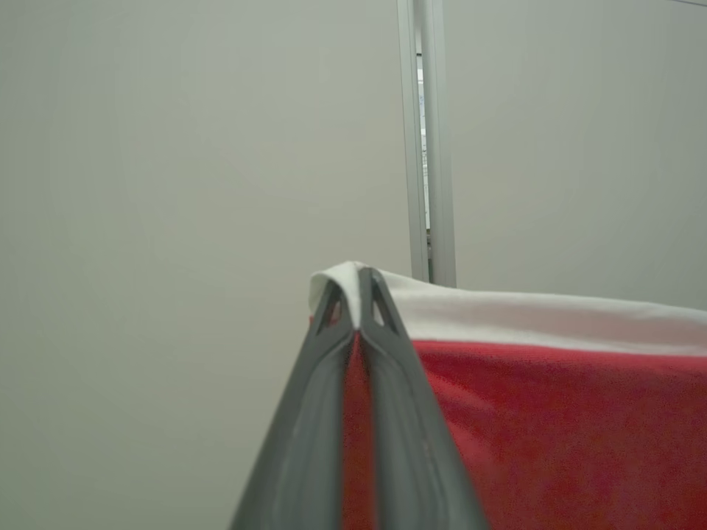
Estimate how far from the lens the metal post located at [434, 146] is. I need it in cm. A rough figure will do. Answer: 58cm.
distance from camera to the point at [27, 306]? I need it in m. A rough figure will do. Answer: 0.48m.
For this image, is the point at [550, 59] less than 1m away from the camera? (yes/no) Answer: Yes.
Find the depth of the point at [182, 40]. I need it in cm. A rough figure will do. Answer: 52cm.
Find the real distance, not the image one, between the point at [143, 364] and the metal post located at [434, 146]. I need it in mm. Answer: 542mm.
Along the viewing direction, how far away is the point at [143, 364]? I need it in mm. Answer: 508mm.
